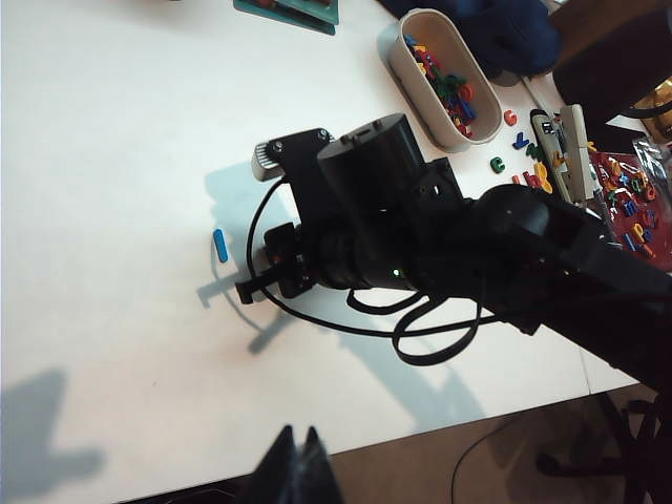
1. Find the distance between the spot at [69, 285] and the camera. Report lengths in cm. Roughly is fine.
38 cm
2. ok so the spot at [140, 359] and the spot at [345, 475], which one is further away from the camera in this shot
The spot at [345, 475]
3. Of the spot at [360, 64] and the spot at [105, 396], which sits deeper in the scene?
The spot at [360, 64]
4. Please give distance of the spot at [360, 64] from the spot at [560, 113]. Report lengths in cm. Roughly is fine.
34 cm
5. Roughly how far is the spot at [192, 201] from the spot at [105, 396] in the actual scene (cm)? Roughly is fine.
18 cm
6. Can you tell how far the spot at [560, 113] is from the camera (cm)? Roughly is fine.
74 cm
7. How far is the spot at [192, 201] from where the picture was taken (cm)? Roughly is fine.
45 cm
